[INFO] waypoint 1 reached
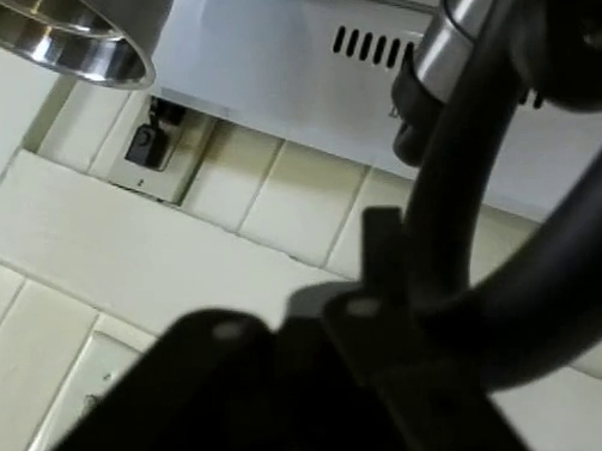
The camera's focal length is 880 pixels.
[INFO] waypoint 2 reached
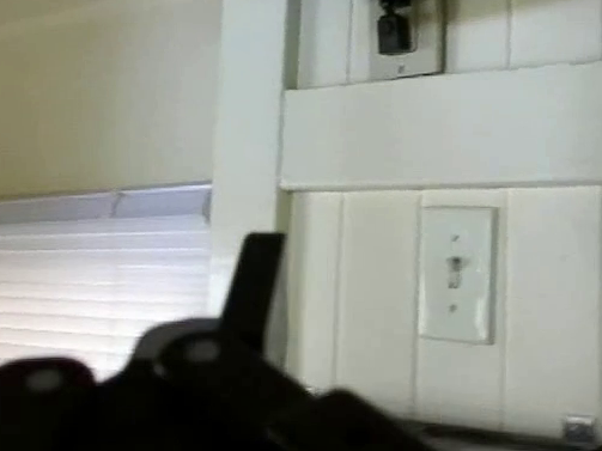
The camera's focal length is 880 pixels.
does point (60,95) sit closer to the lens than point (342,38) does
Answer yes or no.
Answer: no
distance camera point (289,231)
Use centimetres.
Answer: 85.3 centimetres
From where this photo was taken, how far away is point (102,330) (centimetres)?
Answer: 111.6 centimetres
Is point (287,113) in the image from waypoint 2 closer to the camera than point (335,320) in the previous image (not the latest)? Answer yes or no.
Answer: no
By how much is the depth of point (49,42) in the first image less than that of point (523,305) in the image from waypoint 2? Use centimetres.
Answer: 11.0 centimetres
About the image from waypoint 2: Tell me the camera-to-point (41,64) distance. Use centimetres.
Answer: 129.3 centimetres
